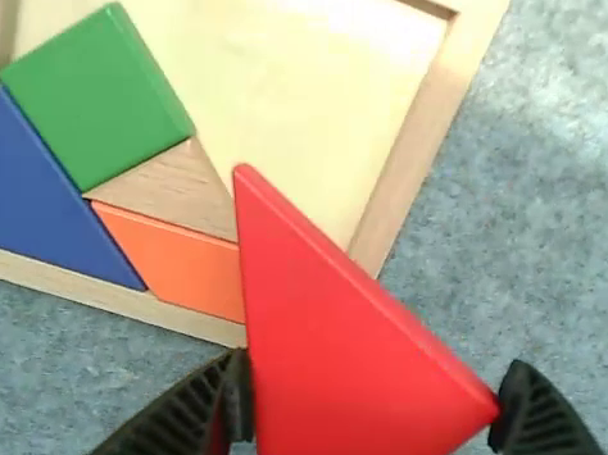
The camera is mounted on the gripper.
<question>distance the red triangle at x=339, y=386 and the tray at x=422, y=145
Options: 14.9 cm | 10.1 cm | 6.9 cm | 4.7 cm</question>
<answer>6.9 cm</answer>
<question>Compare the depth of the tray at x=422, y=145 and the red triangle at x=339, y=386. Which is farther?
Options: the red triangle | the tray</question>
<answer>the tray</answer>
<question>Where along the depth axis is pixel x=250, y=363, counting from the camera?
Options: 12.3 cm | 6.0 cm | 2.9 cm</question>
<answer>12.3 cm</answer>
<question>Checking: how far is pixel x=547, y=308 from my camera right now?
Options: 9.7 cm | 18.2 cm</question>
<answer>18.2 cm</answer>
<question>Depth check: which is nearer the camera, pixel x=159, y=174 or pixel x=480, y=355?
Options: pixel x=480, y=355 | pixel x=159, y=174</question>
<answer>pixel x=159, y=174</answer>
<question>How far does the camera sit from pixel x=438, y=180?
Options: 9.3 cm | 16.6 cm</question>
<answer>16.6 cm</answer>
